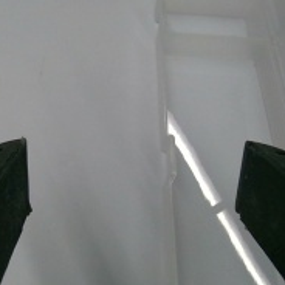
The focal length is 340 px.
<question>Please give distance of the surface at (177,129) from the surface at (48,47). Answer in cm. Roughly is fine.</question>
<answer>~10 cm</answer>
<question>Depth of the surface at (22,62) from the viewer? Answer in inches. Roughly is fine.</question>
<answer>~8 in</answer>
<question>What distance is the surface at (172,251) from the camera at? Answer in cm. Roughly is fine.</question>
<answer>~17 cm</answer>
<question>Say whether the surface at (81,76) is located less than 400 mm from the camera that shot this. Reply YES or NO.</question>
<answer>YES</answer>
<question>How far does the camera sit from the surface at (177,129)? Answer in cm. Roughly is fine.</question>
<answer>~21 cm</answer>
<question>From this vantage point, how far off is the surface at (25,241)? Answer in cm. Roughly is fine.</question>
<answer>~16 cm</answer>
